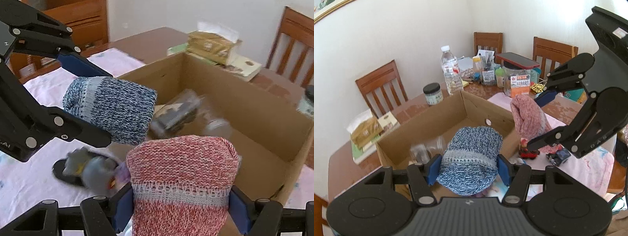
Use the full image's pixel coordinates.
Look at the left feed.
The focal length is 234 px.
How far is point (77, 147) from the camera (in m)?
0.37
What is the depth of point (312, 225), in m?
0.07
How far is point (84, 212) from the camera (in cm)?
7.9
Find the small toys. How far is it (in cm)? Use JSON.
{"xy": [87, 167], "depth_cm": 29.2}
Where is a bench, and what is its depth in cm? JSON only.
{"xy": [2, 192], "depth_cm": 28.2}
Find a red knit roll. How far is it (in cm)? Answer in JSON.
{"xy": [181, 186], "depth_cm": 11.9}
